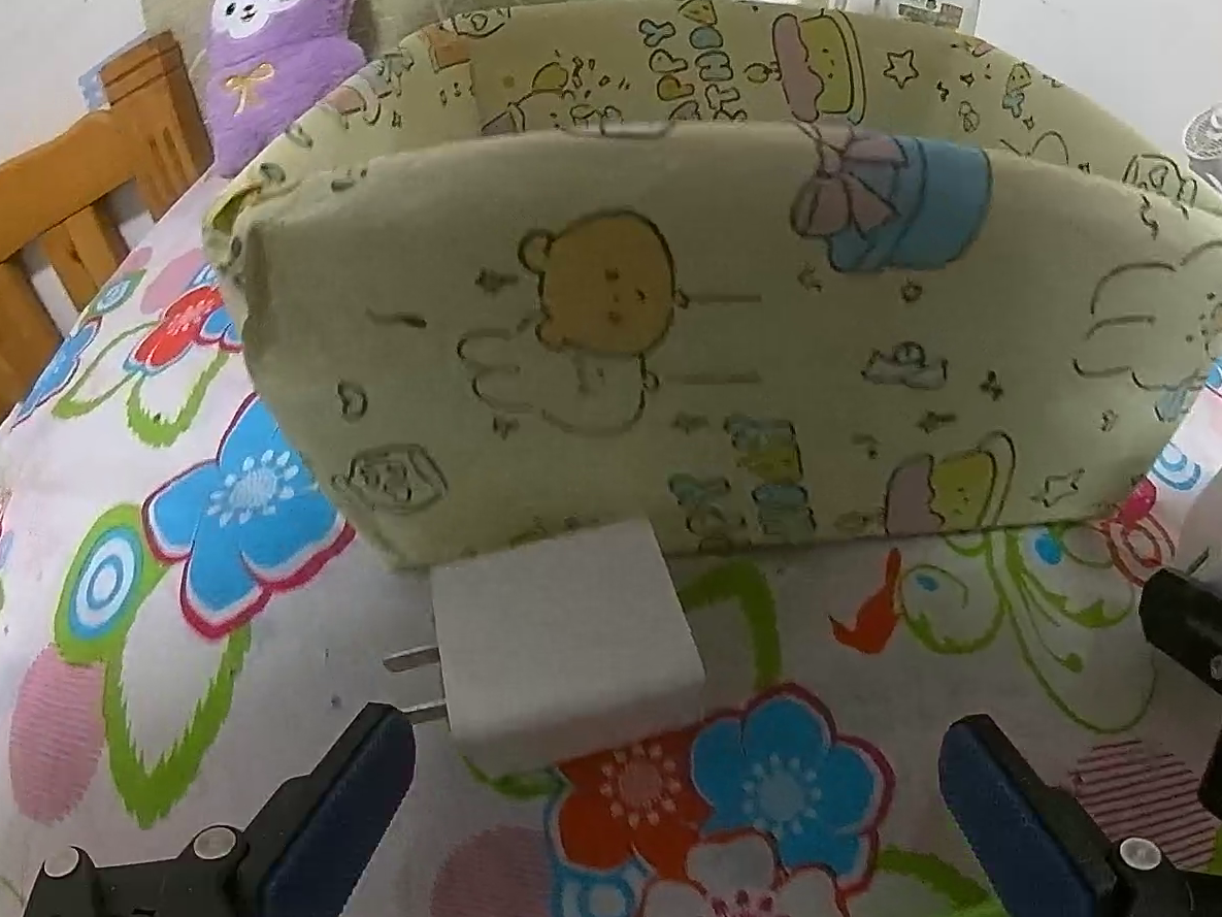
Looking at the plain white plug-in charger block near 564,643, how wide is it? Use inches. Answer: Approx. 1.8 inches
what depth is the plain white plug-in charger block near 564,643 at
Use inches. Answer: Approx. 4.3 inches
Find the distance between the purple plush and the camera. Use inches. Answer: Approx. 11.2 inches
